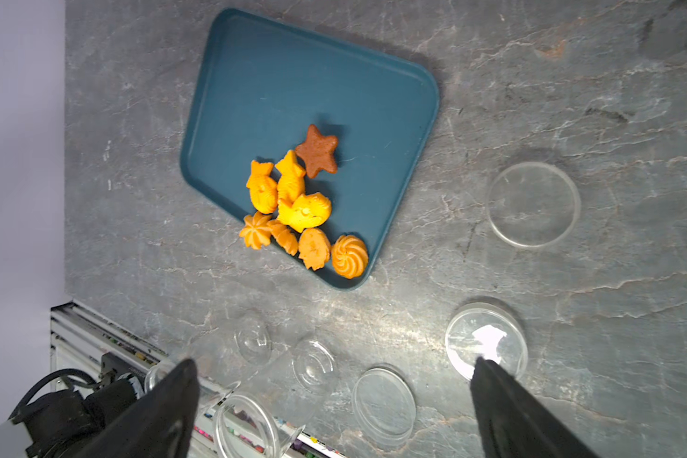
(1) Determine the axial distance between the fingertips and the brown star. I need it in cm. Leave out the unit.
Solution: 25.1
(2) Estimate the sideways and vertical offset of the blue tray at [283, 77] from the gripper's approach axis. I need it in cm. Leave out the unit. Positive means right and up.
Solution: (-6.2, 4.5)
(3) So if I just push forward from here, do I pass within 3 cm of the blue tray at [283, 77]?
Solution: no
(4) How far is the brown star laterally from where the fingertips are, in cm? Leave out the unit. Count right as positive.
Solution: -2.3
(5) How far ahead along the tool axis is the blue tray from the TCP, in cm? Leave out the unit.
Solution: 32.3
